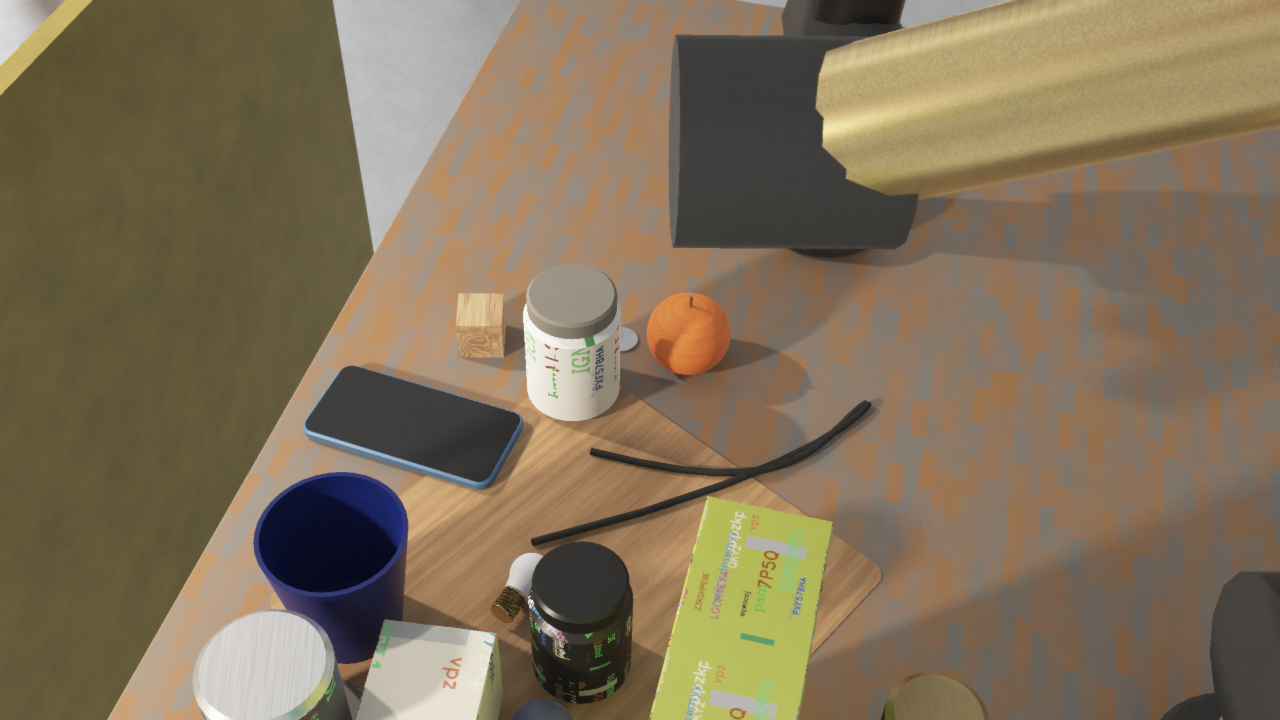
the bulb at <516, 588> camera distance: 0.859 metres
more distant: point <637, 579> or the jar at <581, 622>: Point <637, 579>
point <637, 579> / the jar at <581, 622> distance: 0.134 metres
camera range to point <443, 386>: 1.004 metres
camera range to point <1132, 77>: 0.506 metres
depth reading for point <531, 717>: 0.779 metres
